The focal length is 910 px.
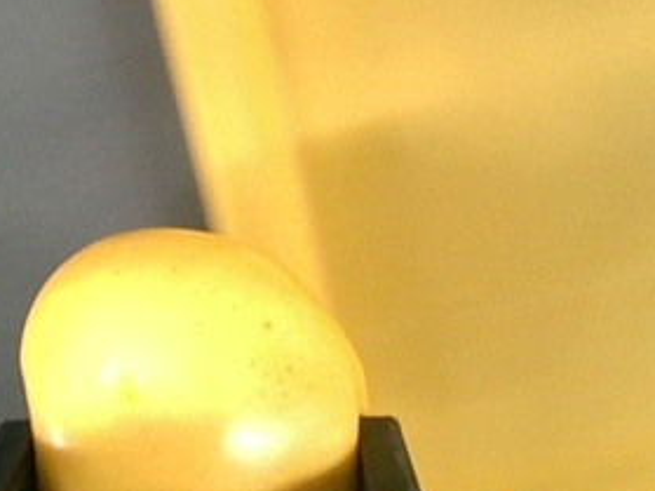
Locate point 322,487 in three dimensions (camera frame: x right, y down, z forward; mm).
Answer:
(-1, 39, 151)

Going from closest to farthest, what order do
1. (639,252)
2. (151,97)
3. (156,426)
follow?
(156,426), (151,97), (639,252)

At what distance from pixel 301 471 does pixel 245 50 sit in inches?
5.03

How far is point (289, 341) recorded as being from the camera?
14.8 cm

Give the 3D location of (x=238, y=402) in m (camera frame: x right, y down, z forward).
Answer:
(-0.014, 0.024, 0.142)

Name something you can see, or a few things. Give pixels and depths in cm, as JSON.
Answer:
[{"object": "lumpy yellow-orange toy potato", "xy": [186, 471], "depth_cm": 14.1}]

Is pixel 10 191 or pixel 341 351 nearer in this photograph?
pixel 341 351

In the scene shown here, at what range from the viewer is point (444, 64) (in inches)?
10.20

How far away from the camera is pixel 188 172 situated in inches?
10.45

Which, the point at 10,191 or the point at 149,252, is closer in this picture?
the point at 149,252

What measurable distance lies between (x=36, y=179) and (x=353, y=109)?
3.73 inches

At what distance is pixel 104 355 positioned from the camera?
0.466ft

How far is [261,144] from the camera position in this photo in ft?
0.81

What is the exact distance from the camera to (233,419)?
0.14m

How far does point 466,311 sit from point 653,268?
61 millimetres

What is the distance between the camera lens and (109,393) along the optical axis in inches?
5.54

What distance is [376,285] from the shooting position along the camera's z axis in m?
0.28

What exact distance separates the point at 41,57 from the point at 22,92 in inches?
0.46
